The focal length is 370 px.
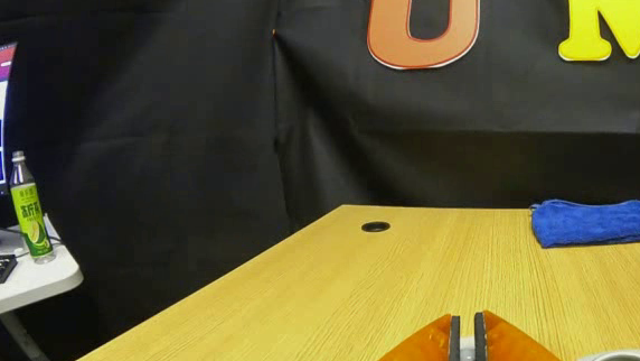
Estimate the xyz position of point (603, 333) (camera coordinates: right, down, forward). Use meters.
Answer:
(0.229, 0.162, 0.213)

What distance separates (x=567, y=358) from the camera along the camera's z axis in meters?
0.202

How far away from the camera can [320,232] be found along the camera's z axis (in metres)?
0.633

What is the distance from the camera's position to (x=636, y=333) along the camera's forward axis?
7.62 inches

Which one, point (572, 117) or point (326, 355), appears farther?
point (572, 117)

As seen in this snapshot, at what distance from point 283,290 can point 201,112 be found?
53.2cm

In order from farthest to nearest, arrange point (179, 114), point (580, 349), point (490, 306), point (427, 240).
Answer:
point (179, 114)
point (427, 240)
point (490, 306)
point (580, 349)

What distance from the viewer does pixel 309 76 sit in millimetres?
876

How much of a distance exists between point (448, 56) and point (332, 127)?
1.088ft

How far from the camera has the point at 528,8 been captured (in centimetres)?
56.1

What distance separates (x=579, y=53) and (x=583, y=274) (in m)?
0.495

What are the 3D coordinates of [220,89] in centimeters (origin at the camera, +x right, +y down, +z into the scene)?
(-25.0, -23.1, 80.8)

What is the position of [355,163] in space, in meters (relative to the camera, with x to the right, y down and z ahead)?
(0.083, -0.046, 0.847)

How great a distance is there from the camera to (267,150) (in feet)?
2.979

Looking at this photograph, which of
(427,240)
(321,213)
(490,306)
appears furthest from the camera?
(321,213)

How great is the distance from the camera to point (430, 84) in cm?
70.6

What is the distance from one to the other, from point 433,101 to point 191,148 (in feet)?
1.782

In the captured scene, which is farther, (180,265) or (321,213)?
(321,213)

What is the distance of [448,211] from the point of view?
2.225 feet

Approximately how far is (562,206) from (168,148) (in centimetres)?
79.8

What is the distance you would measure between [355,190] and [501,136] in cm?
38.0

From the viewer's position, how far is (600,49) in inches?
19.07
